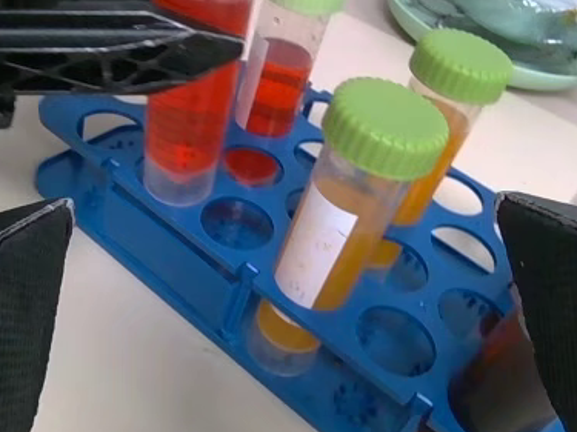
Let me know the depth of the green cap at (386, 128). A rough figure will do. Write numbers in words.

Sixteen centimetres.

Between the spot at pixel (6, 192) and the green cap at (386, 128), how far is it? A rough figure will do. Write numbers in words.

Eighteen centimetres.

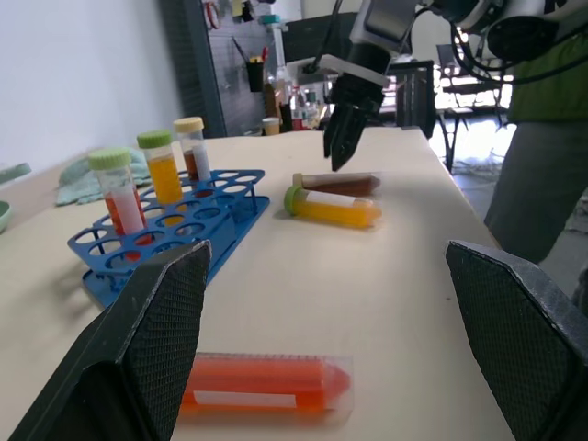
Let me know the depth of the person at (546, 155). A rough figure will do. Write numbers in words.

Eighty-two centimetres.

Between the person at (546, 155) and the spot at pixel (489, 316), how far is it? A rough figure will do. Write numbers in words.

Ninety-three centimetres.

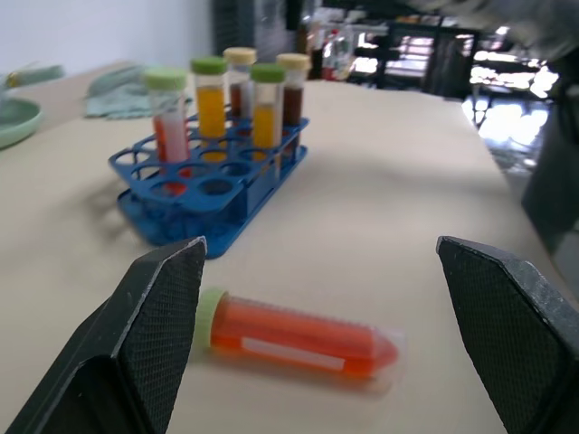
Let me know the depth of the yellow tube at (211, 99). A rough figure will do. Write numbers in words.

Thirty-five centimetres.

Between the spot at pixel (552, 297) and the yellow tube at (211, 99), how far is it? A rough figure will do. Write numbers in words.

Thirty-four centimetres.

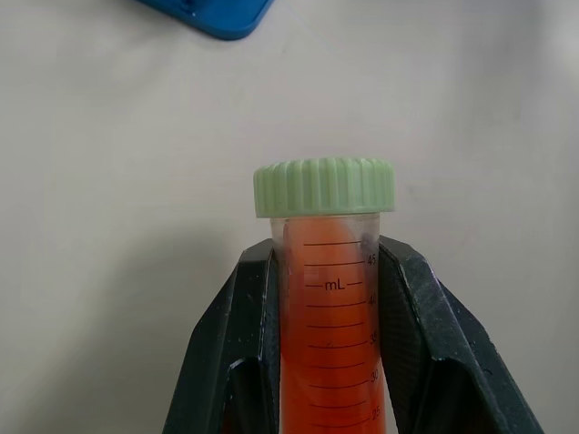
Let me know the depth of the red tube at (328, 335). A rough figure will do. Write numbers in words.

Eight centimetres.

Between the red tube at (328, 335) and the spot at pixel (199, 351), how far is it? A rough figure will do. Write numbers in words.

Three centimetres.

